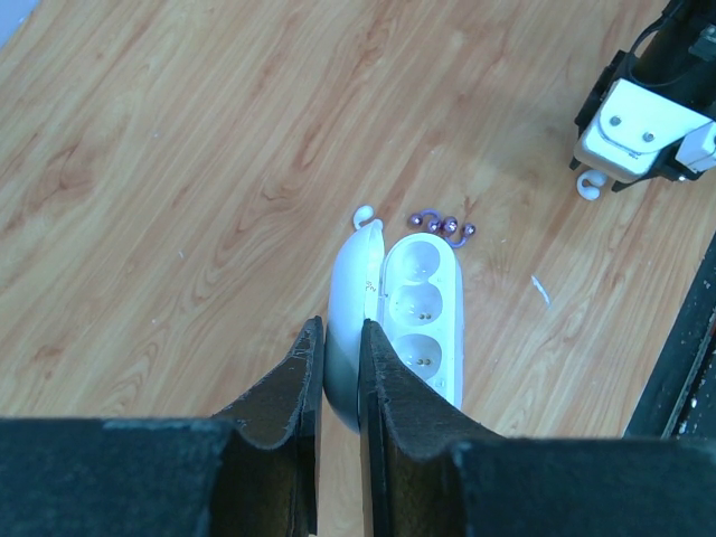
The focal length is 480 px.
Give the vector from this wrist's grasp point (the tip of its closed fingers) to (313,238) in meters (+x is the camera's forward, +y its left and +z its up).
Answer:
(0.294, 0.036, 0.046)

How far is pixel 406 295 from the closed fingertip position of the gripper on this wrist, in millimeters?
22

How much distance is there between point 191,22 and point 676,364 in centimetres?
56.5

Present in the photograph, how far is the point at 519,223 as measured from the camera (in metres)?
0.443

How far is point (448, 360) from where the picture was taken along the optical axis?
0.470 feet

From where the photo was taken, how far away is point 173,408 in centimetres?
41.0

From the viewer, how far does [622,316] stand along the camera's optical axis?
0.422 meters

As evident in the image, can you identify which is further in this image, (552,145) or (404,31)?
(404,31)

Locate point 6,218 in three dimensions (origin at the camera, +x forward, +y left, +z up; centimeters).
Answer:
(45.2, 33.7, 4.8)

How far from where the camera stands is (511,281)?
43.1 cm

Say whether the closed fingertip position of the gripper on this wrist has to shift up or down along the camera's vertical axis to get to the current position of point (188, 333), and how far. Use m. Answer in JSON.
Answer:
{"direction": "down", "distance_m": 0.039}

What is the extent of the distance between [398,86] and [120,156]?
0.281 meters

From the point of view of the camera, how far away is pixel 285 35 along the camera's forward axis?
493 millimetres

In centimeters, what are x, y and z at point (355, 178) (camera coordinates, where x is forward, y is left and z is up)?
(45.6, 0.3, 8.5)

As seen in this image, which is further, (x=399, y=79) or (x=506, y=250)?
(x=399, y=79)

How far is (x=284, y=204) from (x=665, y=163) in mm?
299

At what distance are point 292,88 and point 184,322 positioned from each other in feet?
0.816

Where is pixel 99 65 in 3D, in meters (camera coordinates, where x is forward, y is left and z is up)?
(0.489, 0.266, 0.209)

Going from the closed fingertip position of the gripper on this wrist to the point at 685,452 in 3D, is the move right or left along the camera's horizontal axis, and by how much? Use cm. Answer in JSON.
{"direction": "right", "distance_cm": 2.7}

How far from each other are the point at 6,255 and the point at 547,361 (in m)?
0.502

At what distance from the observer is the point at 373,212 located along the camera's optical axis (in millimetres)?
439

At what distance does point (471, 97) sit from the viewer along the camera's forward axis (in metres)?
0.473

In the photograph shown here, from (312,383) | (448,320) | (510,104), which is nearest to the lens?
(312,383)

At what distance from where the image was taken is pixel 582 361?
1.358ft

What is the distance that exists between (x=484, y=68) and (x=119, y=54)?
372 millimetres

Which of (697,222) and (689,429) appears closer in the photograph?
(689,429)

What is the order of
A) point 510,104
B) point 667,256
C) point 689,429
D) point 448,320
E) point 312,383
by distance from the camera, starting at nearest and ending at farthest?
point 312,383 → point 448,320 → point 689,429 → point 667,256 → point 510,104
